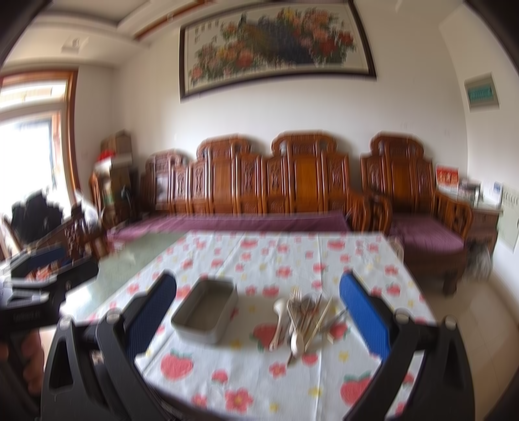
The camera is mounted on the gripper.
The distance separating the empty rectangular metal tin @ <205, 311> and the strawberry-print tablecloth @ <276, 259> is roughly 14 inches.
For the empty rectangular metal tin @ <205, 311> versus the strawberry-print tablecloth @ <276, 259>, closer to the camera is the empty rectangular metal tin.
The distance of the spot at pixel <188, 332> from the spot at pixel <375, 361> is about 16 inches.
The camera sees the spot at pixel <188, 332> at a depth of 15 inches.
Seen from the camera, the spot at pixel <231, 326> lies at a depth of 18 inches.
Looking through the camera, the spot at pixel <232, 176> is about 66 inches away.
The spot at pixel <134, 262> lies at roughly 31 inches from the camera.
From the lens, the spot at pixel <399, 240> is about 35 inches away.
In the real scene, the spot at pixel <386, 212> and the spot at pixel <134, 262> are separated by 50 inches, point to point.
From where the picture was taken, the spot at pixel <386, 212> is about 35 inches away.
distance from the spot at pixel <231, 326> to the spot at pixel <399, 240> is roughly 38 inches
